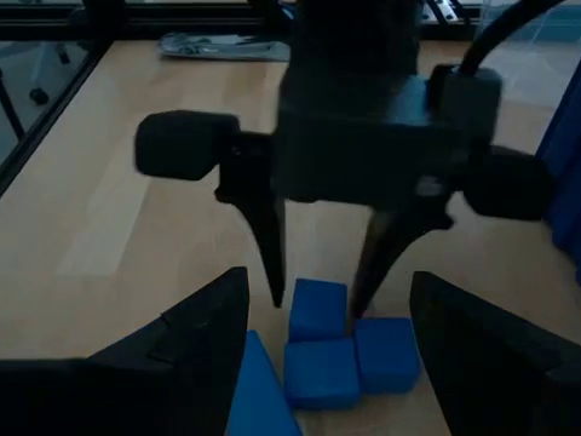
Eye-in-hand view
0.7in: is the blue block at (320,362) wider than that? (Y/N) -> Y
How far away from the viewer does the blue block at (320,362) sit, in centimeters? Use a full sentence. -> In camera coordinates, the blue block at (320,362) has a depth of 20.3cm.
